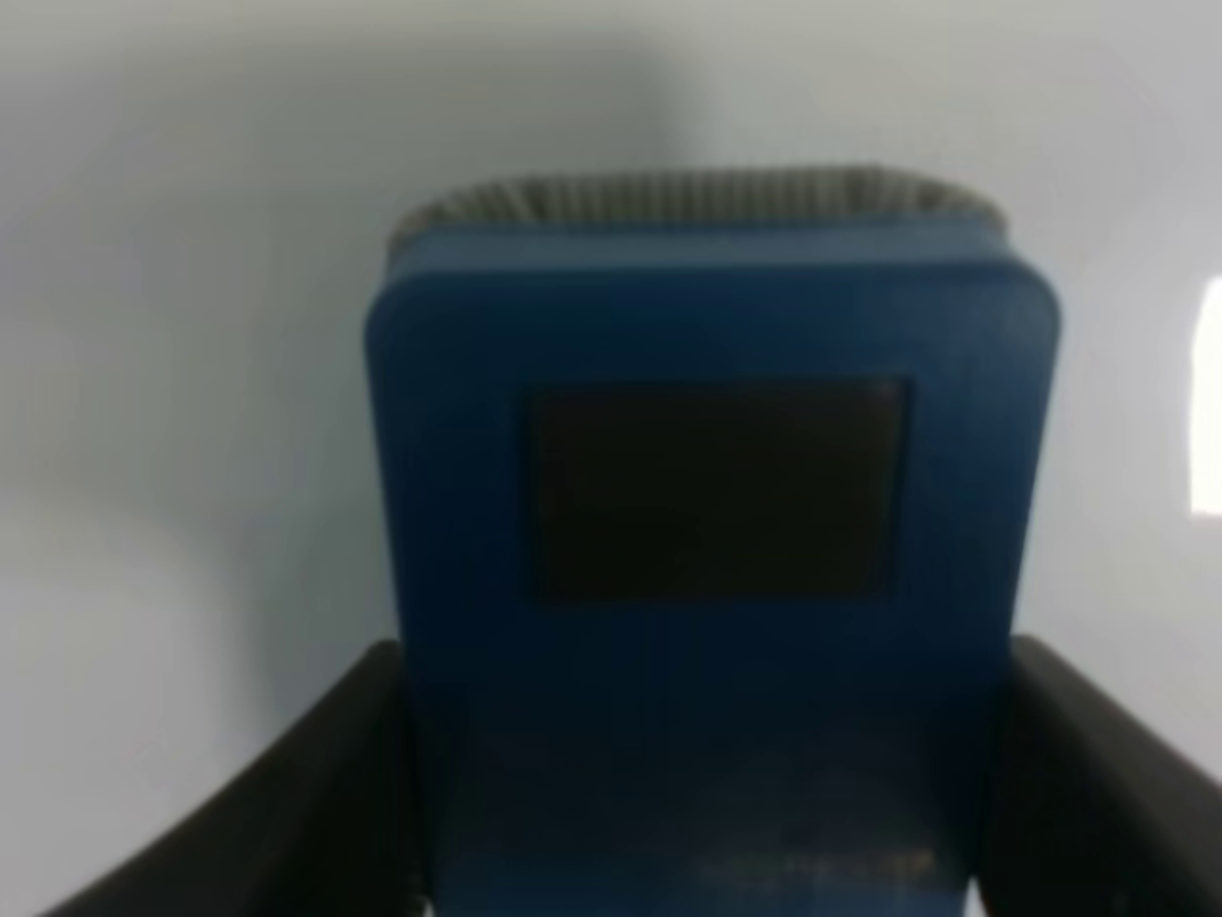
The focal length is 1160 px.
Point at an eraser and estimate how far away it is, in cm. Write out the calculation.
Pixel: (711, 572)
Edges: (390, 542), (1022, 542)
Size in the image = 1022 − 390 = 632 px
True size ≈ 5.2 cm
Depth = focal length × true size / size in the image = 1160 × 5.2 / 632 = 9.5 cm
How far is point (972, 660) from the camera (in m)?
0.10
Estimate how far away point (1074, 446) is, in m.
0.14
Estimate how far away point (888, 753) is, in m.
0.10
